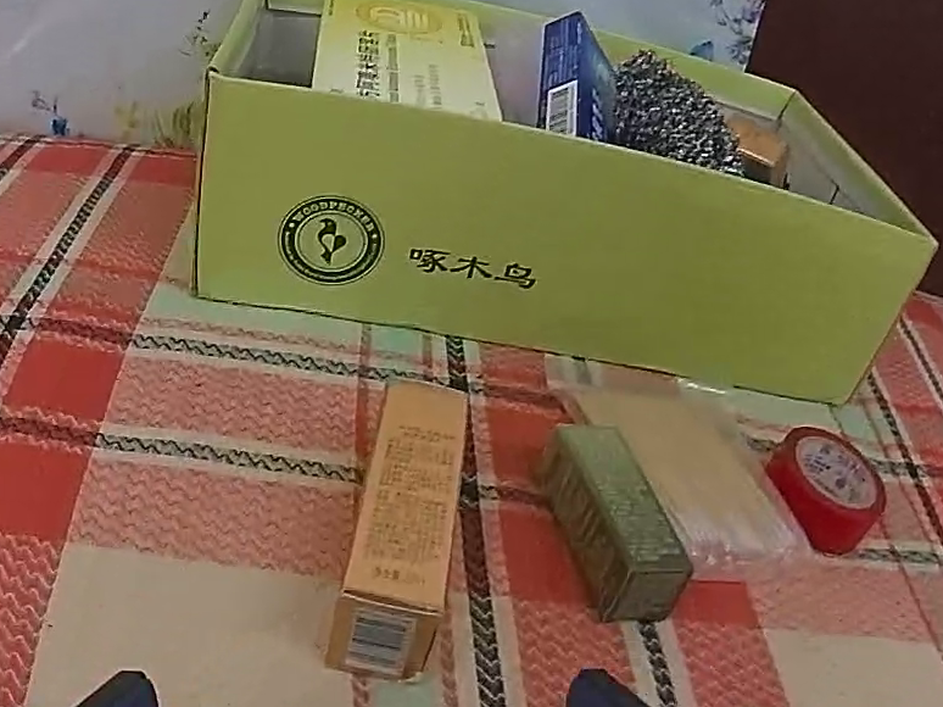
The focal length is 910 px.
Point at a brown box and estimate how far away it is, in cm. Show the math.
Position in the image: (390, 606)
Endpoints: (356, 520), (452, 543)
Size in pixels = sqrt((452 - 356)^2 + (543 - 520)^2) = 99 px
Physical size: about 2.4 cm
Depth = focal length * physical size / size in pixels = 910 * 2.4 / 99 = 22.1 cm
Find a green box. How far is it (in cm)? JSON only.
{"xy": [357, 210], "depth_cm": 29.8}
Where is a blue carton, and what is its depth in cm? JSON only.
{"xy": [580, 94], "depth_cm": 30.7}
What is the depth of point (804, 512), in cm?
28.8
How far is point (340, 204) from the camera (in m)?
0.296
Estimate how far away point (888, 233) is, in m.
0.291
